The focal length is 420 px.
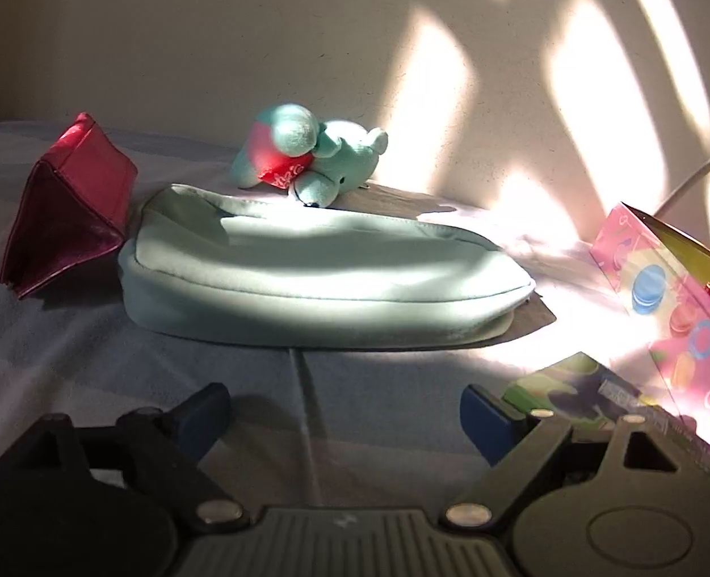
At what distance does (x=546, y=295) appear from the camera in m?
0.303

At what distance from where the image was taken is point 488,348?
22.9cm

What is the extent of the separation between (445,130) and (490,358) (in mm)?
255

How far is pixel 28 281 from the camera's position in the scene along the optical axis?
0.494 ft

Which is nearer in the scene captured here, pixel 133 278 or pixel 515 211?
pixel 133 278

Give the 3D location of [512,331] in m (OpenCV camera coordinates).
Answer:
(0.098, 0.026, 0.249)

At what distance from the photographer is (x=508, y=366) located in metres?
0.221

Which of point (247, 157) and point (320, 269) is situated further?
point (247, 157)

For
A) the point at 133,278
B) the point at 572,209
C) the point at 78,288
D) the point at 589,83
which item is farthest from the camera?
the point at 572,209

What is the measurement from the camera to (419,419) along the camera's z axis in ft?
0.577

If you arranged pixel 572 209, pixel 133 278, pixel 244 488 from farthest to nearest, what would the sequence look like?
1. pixel 572 209
2. pixel 133 278
3. pixel 244 488

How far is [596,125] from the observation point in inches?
15.01

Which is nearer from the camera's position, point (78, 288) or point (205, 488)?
point (205, 488)

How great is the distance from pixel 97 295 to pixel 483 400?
17.4 cm

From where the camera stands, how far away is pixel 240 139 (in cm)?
38.4

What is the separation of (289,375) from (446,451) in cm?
7.4

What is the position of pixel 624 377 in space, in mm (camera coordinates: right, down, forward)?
(184, 60, 243)

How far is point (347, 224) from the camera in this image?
0.836 feet

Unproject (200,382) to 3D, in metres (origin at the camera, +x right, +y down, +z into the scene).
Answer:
(-0.062, 0.038, 0.160)

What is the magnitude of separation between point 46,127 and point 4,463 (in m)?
0.408

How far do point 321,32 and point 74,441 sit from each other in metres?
0.366

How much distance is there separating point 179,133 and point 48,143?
0.438 ft

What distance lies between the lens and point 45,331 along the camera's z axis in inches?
5.95
